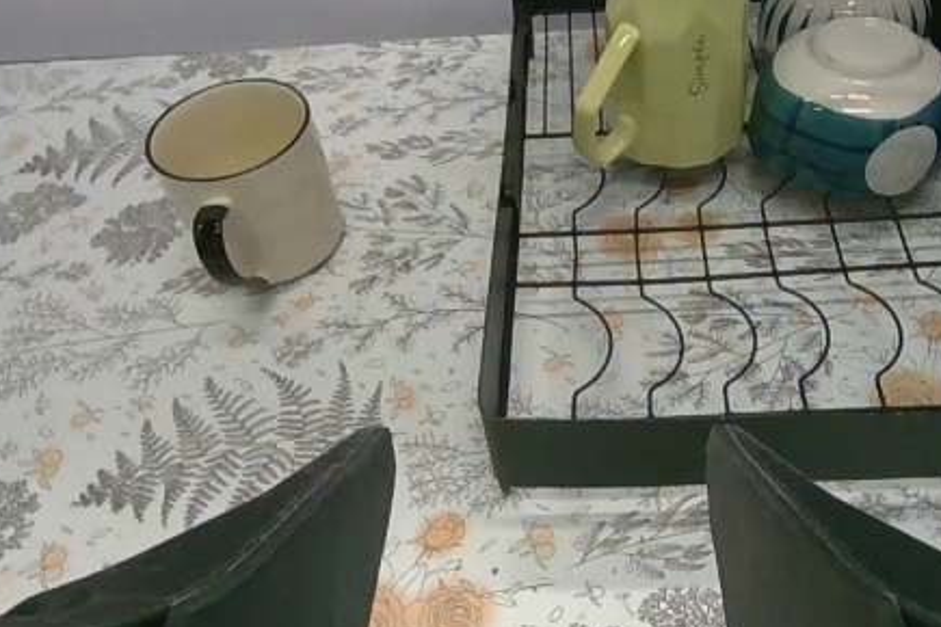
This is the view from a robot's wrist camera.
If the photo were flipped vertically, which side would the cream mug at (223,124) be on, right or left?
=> left
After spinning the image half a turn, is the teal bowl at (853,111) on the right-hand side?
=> no
